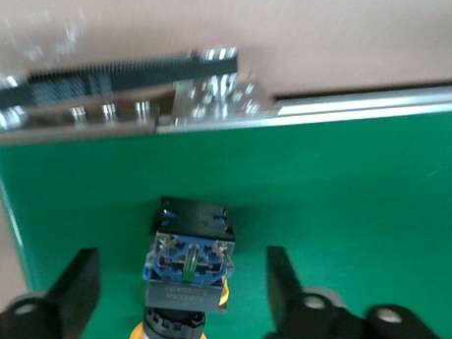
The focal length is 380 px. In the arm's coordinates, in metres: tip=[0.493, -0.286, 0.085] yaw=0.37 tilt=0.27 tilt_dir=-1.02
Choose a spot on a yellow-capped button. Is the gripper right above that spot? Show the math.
Yellow-capped button: pixel (189, 259)
Spot straight below the gripper: (183, 263)
Error right in the image ≈ 0.002 m
Error up in the image ≈ 0.003 m
Image right, in the arm's axes = (cos(yaw), sin(yaw)) = (cos(0.37), sin(0.37)) = (0.932, 0.362)
Image up, in the arm's axes = (-sin(yaw), cos(yaw)) = (-0.362, 0.932)
Move = error right × image right + error up × image up = 0.002 × (0.932, 0.362) + 0.003 × (-0.362, 0.932) = (0.001, 0.004) m
Target = tip + move = (0.493, -0.286) + (0.001, 0.004) = (0.494, -0.282) m
Length of the move = √(0.001² + 0.004²) = 0.004 m
Lined up (within 0.02 m)? 0.004 < 0.02, so yes
